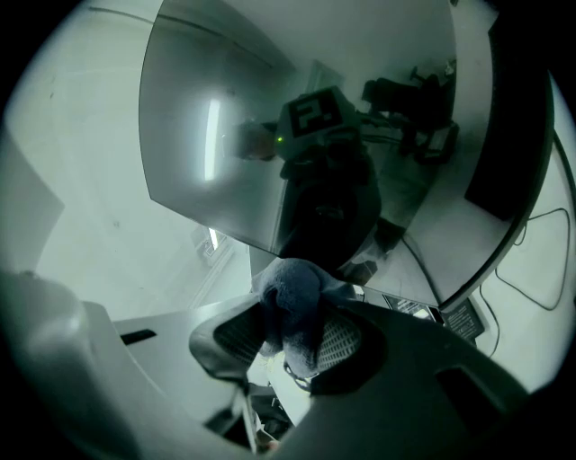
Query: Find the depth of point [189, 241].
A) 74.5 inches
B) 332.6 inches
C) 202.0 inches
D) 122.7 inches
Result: D)
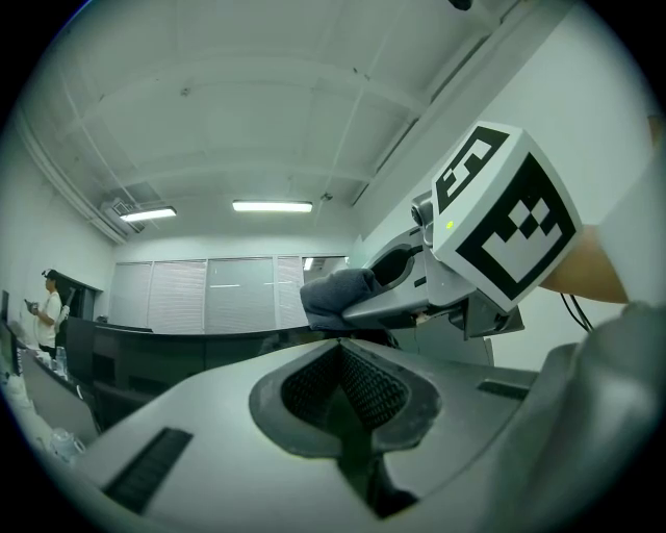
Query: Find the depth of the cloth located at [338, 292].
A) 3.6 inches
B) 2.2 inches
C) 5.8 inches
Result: C)
